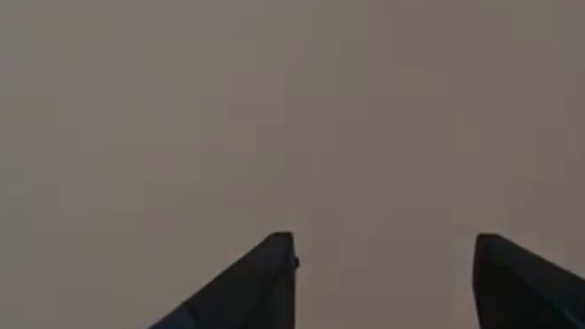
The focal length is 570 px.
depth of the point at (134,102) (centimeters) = 33.3
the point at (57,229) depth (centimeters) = 31.7
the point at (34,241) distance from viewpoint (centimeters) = 31.7
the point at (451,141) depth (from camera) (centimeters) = 30.9
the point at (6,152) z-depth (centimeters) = 33.2
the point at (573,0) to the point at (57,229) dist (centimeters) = 32.1
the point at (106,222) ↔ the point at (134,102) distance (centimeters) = 6.9
